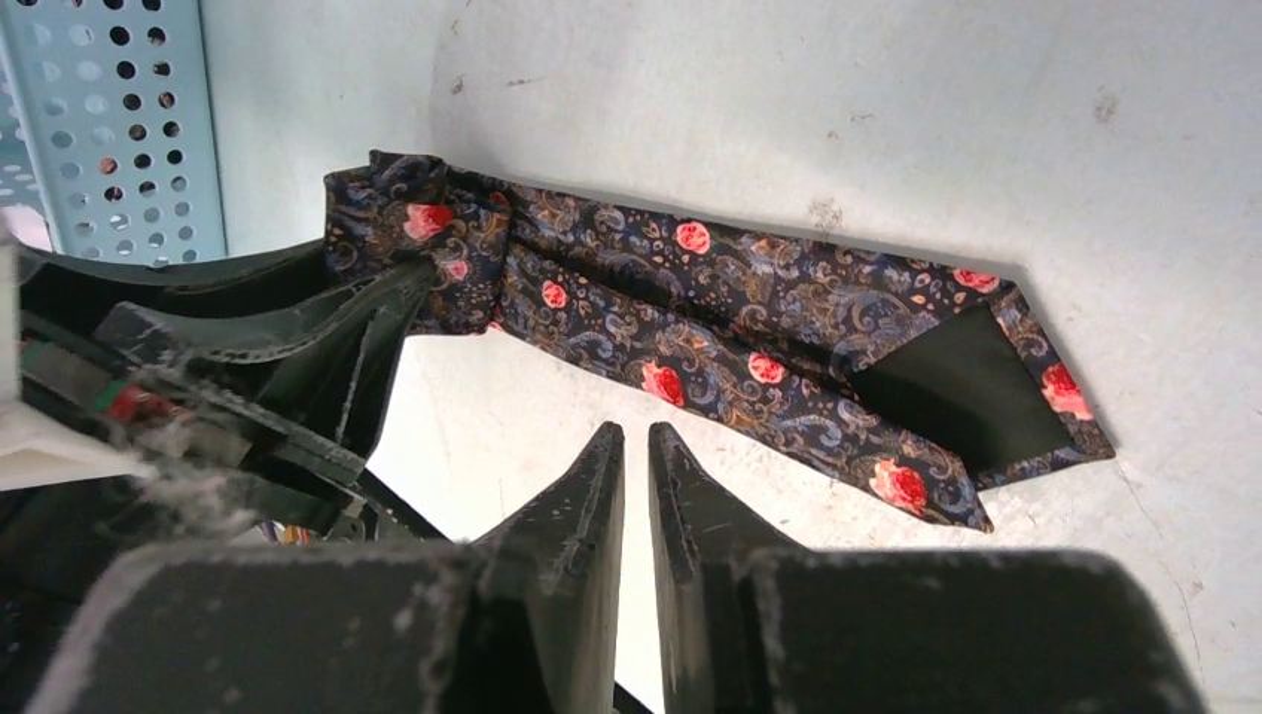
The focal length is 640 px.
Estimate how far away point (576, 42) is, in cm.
21.5
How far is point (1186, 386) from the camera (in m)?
0.16
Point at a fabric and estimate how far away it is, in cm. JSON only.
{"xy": [768, 327], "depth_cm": 21.2}
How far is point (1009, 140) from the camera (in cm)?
16.1
